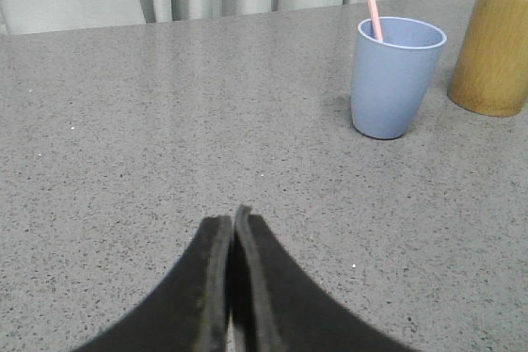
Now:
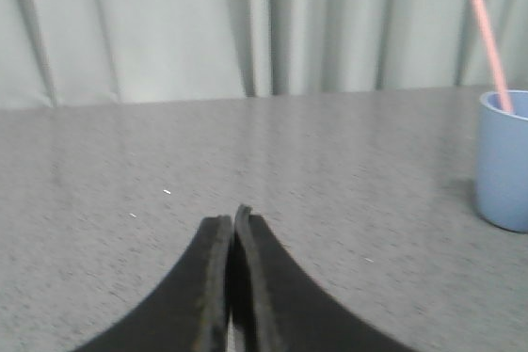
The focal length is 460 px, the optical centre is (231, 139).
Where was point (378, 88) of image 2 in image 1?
[275, 10]
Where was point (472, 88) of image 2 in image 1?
[357, 6]
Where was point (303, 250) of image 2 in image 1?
[205, 173]
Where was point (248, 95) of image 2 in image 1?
[149, 21]
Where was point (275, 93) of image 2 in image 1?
[175, 18]
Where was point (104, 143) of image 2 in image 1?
out of view
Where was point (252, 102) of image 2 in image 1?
[153, 28]
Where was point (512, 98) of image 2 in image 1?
[382, 26]
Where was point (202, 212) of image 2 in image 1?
[110, 145]
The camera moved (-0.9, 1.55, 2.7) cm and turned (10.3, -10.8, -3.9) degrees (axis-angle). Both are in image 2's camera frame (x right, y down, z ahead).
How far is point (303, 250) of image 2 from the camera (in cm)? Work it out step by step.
In image 1: (205, 173)
Lens distortion: small
Without the rotation = (205, 173) rotated by (-10.3, 10.8, 3.9) degrees = (288, 260)
Parallax in x = 288 - 303 = -15 px
Pixels from centre = 288 - 231 = 57 px
Depth = (focal length * move right - pixels from centre * move ahead) / parallax = (460 * (-0.9) - 57 * 2.7) / (-15) = (-414 - 153.9) / (-15) = -567.9 / (-15) = 37.9 cm
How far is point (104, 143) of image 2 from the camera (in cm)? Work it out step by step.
In image 1: out of view, so can't triangulate
Depth by eye ~ 57.4 cm
